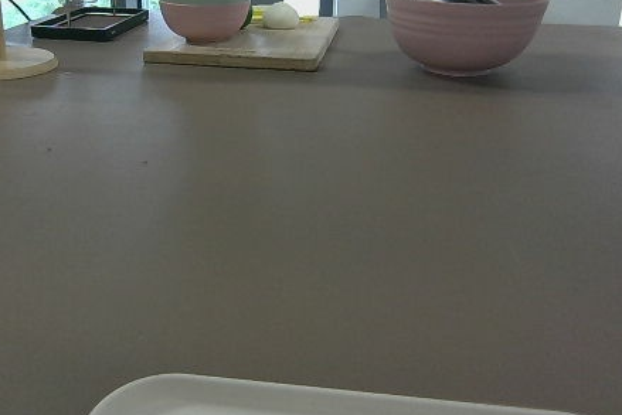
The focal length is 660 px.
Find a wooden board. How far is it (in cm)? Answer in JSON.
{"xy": [257, 47], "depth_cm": 90.6}
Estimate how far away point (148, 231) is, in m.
0.440
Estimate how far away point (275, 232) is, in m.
0.437
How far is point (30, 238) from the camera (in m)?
0.432
